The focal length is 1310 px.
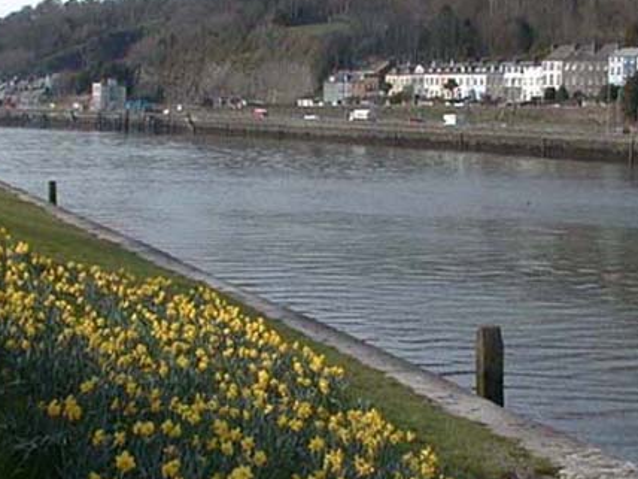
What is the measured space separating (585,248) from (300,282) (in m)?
10.8

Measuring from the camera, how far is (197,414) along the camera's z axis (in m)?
8.32

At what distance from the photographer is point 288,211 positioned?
43.5 m

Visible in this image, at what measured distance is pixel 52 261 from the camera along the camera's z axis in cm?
1658

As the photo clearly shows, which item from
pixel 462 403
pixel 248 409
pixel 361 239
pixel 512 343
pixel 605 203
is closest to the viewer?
pixel 248 409

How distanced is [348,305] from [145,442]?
16616mm

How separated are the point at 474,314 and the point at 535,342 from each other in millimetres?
2801

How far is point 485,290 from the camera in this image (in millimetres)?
26450

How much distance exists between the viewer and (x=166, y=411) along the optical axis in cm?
856

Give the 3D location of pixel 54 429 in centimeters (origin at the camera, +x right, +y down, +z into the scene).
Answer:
(-155, 111, 772)

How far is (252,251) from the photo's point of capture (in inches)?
1259

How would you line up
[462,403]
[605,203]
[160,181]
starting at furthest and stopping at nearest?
[160,181]
[605,203]
[462,403]

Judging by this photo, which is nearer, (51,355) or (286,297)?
(51,355)

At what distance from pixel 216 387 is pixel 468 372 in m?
8.98

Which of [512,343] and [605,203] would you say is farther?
[605,203]

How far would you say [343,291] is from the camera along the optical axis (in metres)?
25.8

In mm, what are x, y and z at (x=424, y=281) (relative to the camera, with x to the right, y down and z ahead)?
(2192, 870, 27410)

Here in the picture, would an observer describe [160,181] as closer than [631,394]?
No

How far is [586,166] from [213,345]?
221ft

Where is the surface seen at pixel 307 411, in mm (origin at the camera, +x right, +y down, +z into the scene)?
(-78, 1193, 9157)

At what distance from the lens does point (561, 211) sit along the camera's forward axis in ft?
150

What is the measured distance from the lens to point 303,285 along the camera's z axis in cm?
2635

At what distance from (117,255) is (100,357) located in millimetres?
12514
